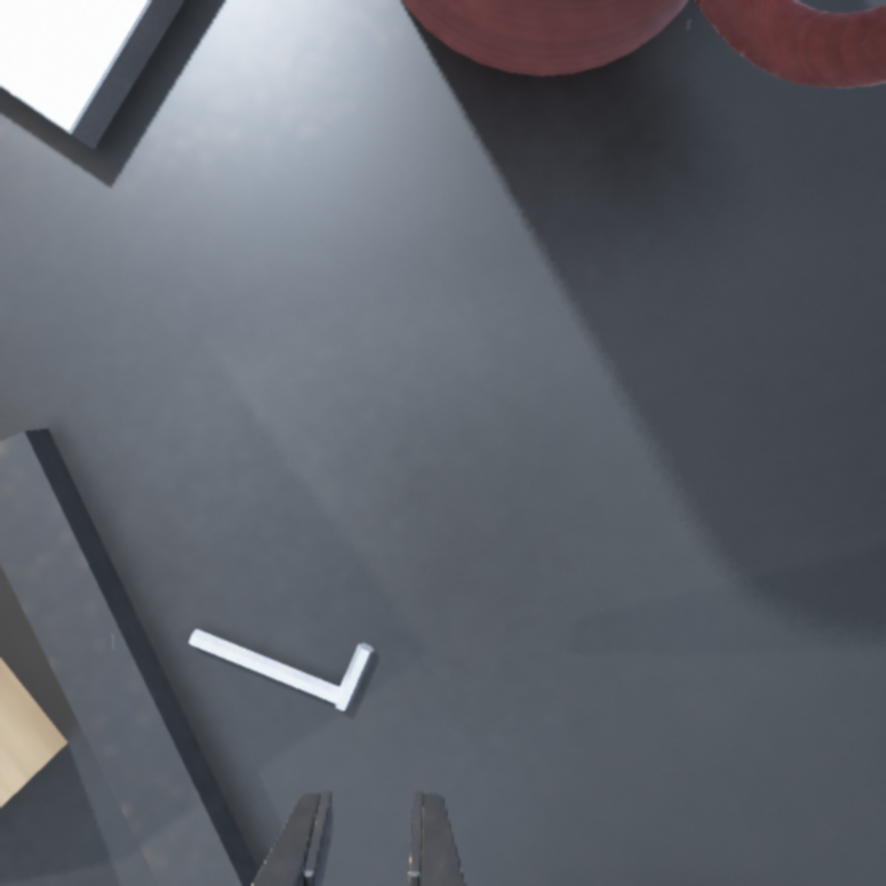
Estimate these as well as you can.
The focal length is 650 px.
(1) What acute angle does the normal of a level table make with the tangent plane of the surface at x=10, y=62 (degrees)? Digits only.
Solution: 90
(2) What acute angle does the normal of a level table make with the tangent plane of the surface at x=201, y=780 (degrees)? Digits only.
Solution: 1
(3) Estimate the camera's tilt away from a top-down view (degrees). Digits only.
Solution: 5
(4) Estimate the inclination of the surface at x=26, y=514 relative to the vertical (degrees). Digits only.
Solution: 90
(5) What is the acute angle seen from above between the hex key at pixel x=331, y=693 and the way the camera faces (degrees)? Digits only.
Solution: 64
